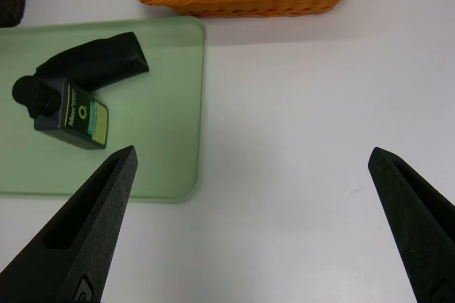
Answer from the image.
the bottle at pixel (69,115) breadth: 0.065 m
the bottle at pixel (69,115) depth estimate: 0.348 m
